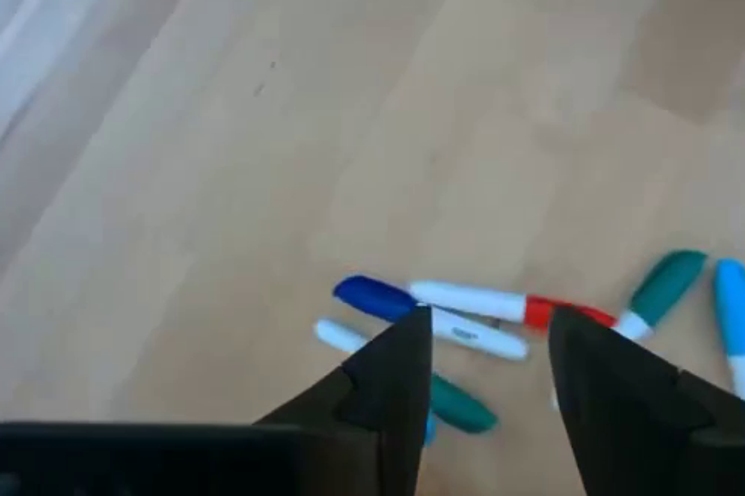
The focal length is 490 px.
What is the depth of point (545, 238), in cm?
22.8
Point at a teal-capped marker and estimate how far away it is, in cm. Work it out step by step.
Pixel: (673, 275)
Edges: (645, 279), (673, 303)
Size in the image = √((673 − 645)² + (303 − 279)²) = 37 px
Actual size ≈ 1.5 cm
Depth = focal length × actual size ÷ size in the image = 490 × 1.5 ÷ 37 = 19.9 cm
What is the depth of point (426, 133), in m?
0.25
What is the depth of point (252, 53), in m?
0.27
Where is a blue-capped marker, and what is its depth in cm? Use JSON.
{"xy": [736, 309], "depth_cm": 20.2}
